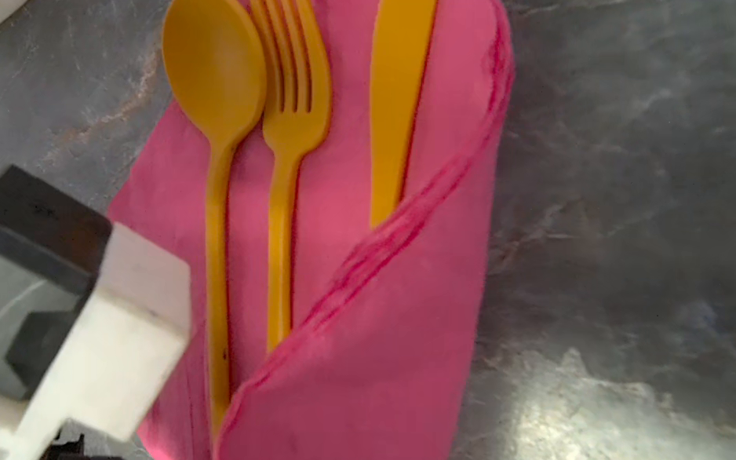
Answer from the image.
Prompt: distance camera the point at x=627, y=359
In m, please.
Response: Approximately 0.133 m.

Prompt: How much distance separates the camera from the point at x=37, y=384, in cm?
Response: Approximately 8.5 cm.

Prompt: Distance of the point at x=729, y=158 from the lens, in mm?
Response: Approximately 122 mm.

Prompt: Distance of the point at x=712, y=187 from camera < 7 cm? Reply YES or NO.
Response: NO.

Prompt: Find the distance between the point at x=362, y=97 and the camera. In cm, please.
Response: Approximately 14.9 cm.

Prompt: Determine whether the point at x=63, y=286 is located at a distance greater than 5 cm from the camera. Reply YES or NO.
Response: YES.

